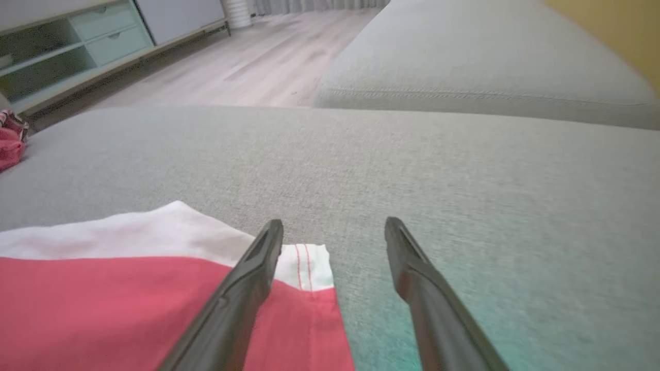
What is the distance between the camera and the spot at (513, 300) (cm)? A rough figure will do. Approximately 11 centimetres
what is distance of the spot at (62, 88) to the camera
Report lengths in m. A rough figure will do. Approximately 1.42 metres
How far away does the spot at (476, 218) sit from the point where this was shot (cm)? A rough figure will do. Approximately 15 centimetres
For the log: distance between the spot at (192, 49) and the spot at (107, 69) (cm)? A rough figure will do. Approximately 94 centimetres
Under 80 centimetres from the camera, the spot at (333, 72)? Yep
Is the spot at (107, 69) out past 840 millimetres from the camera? Yep
